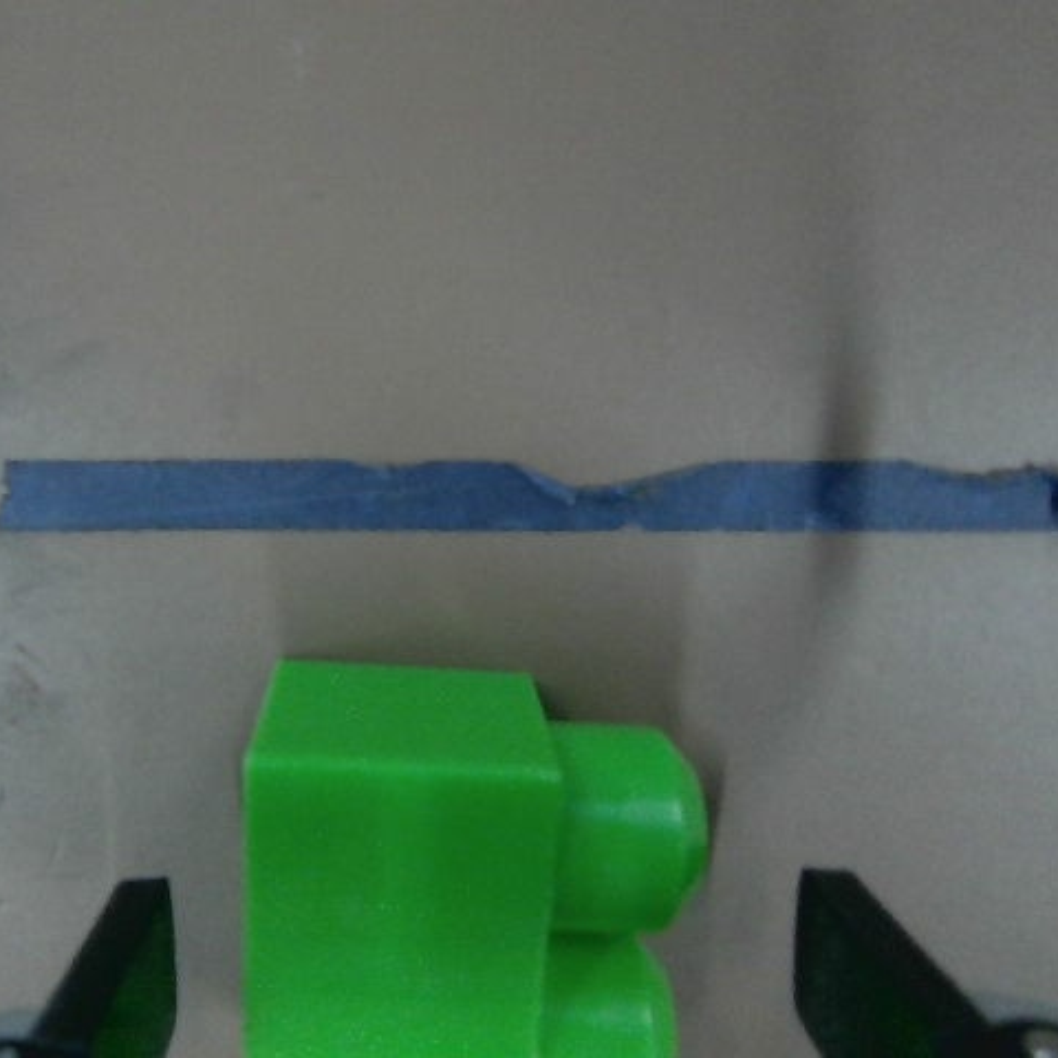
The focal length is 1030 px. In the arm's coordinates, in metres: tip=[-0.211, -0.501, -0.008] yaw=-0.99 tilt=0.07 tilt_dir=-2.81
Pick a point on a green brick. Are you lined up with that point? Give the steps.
Green brick: pixel (422, 862)
Where the gripper would land: (478, 898)
Error right in the image ≈ -0.008 m
Error up in the image ≈ 0.024 m
Image right, in the arm's axes = (cos(yaw), sin(yaw)) = (cos(-0.99), sin(-0.99)) = (0.549, -0.836)
Image up, in the arm's axes = (-sin(yaw), cos(yaw)) = (0.836, 0.549)
Move = error right × image right + error up × image up = -0.008 × (0.549, -0.836) + 0.024 × (0.836, 0.549) = (0.016, 0.020) m
Goal = tip + move = (-0.211, -0.501) + (0.016, 0.020) = (-0.195, -0.481) m
Distance to move = √(0.016² + 0.020²) = 0.026 m
Lined up (within 0.02 m)? 0.026 ≥ 0.02, so no
